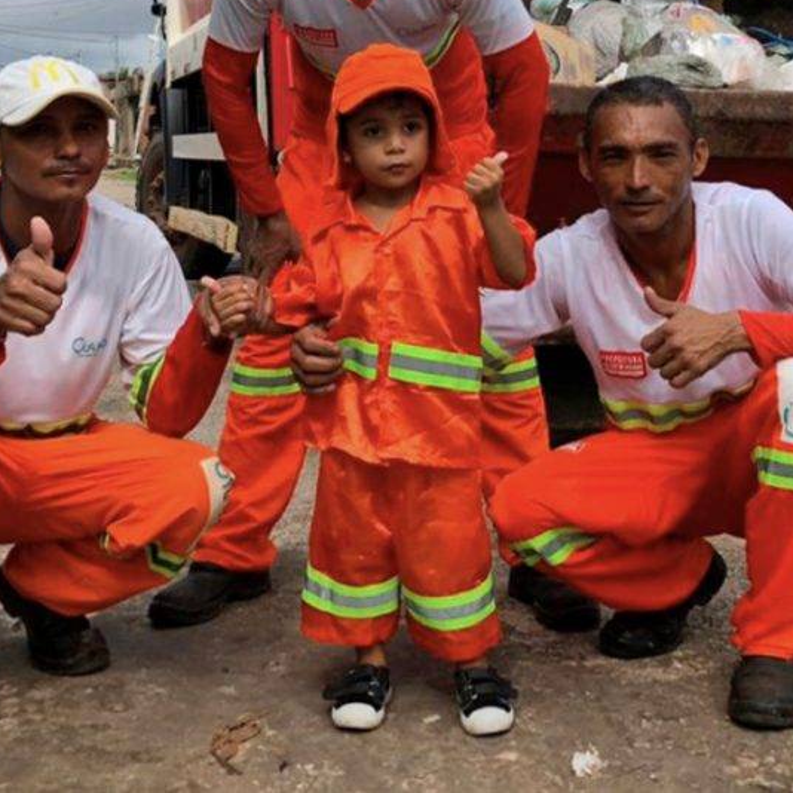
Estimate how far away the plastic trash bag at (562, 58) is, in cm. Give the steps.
Edges: (536, 21), (594, 85)
Real size: about 22.2 cm
Size in the image = sqrt((594 - 536)^2 + (85 - 21)^2) = 86 px
Focal length: about 1380 px
Depth = focal length * real size / size in the image = 1380 * 22.2 / 86 = 356.2 cm
